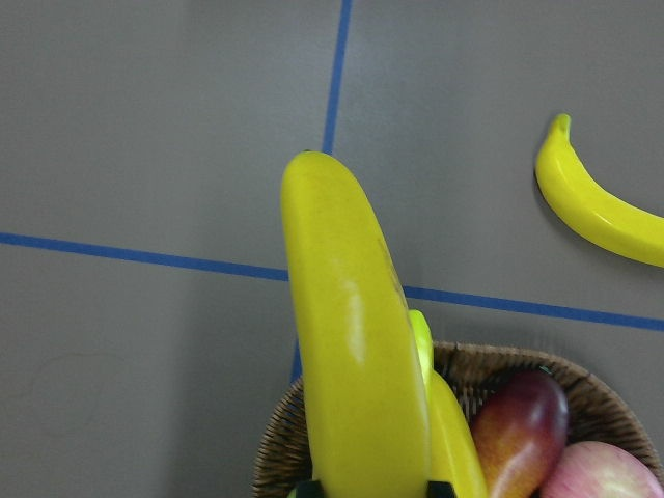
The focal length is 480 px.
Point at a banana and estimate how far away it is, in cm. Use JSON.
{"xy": [365, 396], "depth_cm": 13.8}
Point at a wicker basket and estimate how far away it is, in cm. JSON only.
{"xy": [600, 417], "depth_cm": 34.3}
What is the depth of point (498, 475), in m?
0.31
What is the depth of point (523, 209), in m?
0.45
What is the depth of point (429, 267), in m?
0.43
